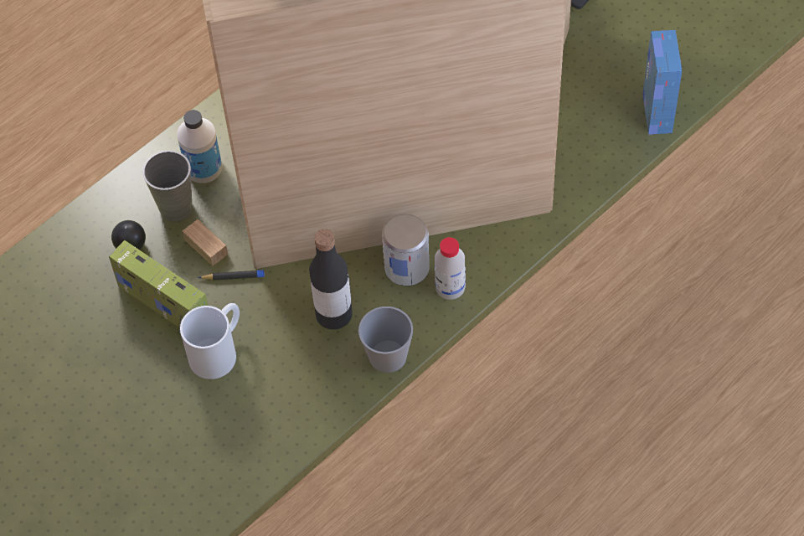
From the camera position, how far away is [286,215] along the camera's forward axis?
9.550 ft

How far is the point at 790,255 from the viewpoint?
157.83 inches

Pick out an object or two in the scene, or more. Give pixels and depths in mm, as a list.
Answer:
- bottle (199, 146): 3032 mm
- cup (170, 183): 3079 mm

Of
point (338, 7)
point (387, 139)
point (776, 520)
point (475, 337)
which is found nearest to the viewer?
point (338, 7)

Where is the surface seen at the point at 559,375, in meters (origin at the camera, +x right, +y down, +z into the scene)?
(0.333, 0.228, 3.870)

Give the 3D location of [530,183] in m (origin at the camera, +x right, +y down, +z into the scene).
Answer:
(0.210, -0.137, 2.978)

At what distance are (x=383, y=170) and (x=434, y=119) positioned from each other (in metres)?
0.137

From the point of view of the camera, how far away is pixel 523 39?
2656mm

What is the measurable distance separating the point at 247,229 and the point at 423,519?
1.009m

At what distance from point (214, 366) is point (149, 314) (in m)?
0.173

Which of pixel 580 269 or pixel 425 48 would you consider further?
pixel 580 269

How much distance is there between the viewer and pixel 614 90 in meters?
3.194

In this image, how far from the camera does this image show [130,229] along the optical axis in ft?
9.862

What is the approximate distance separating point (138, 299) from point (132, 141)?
1.294 metres

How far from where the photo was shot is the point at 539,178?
2.971 m

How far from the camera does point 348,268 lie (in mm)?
3018

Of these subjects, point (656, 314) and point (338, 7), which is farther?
point (656, 314)

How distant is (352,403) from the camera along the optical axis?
2.886m
